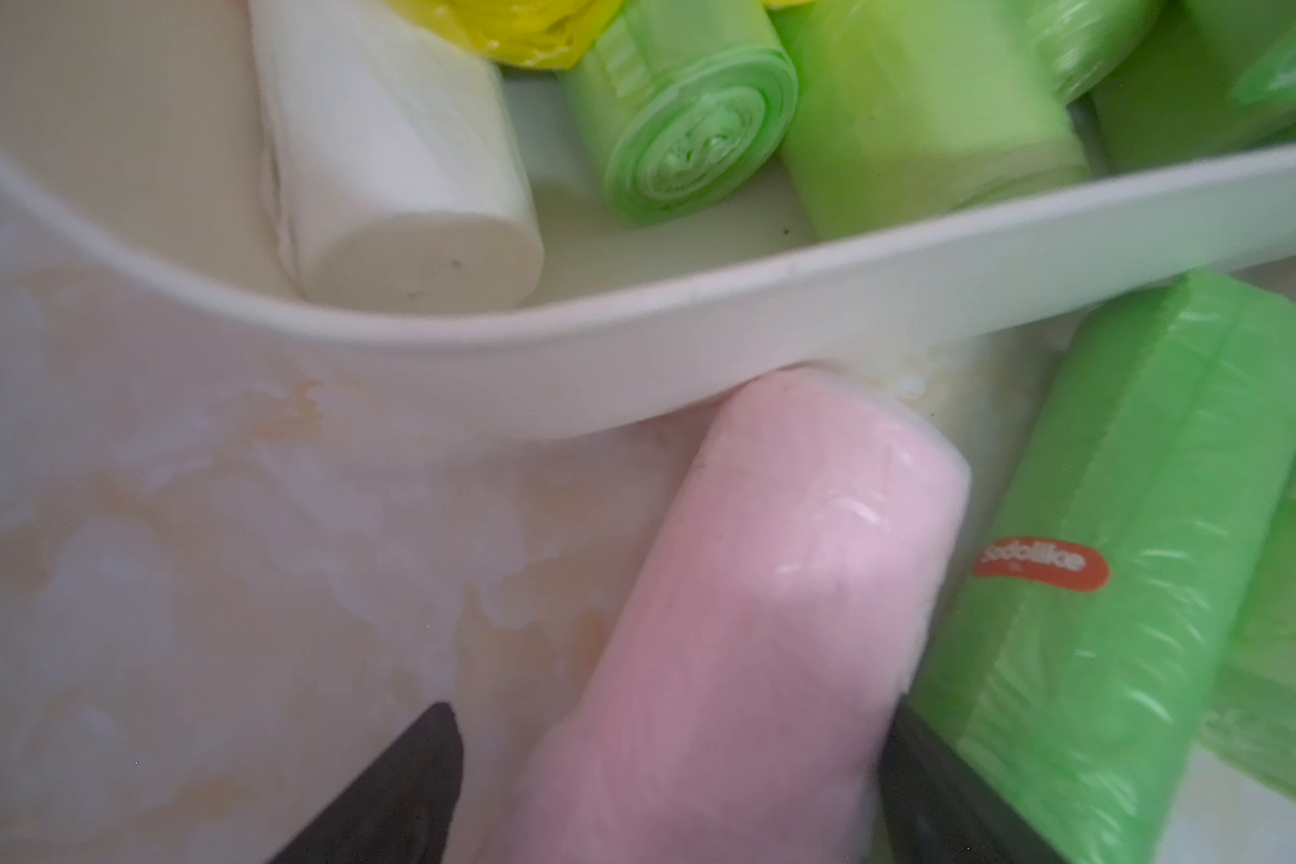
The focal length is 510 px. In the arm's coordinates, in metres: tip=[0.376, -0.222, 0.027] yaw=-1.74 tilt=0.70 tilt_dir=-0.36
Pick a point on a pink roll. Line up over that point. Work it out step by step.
Pink roll: pixel (741, 619)
Going straight down, the gripper lands at: (666, 730)
Gap right in the image ≈ 0.007 m
Gap up in the image ≈ 0.022 m
Image right, in the arm's axes = (cos(yaw), sin(yaw)) = (cos(-1.74), sin(-1.74)) = (-0.168, -0.986)
Image up, in the arm's axes = (-sin(yaw), cos(yaw)) = (0.986, -0.168)
Move = gap right * image right + gap up * image up = 0.007 * (-0.168, -0.986) + 0.022 * (0.986, -0.168) = (0.021, -0.011) m
Target = tip + move = (0.376, -0.222) + (0.021, -0.011) = (0.397, -0.233) m
Distance to move = sqrt(0.021^2 + (-0.011)^2) = 0.024 m
Lined up before the move (within 0.02 m)? 0.024 >= 0.02, so no
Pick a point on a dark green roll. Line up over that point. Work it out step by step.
Dark green roll: pixel (1120, 619)
Going straight down, the gripper lands at: (666, 730)
Gap right in the image ≈ 0.078 m
Gap up in the image ≈ 0.019 m
Image right, in the arm's axes = (cos(yaw), sin(yaw)) = (cos(-1.74), sin(-1.74)) = (-0.168, -0.986)
Image up, in the arm's axes = (-sin(yaw), cos(yaw)) = (0.986, -0.168)
Move = gap right * image right + gap up * image up = 0.078 * (-0.168, -0.986) + 0.019 * (0.986, -0.168) = (0.006, -0.080) m
Target = tip + move = (0.376, -0.222) + (0.006, -0.080) = (0.382, -0.302) m
Distance to move = sqrt(0.006^2 + (-0.080)^2) = 0.080 m
Lined up before the move (within 0.02 m)? 0.080 >= 0.02, so no
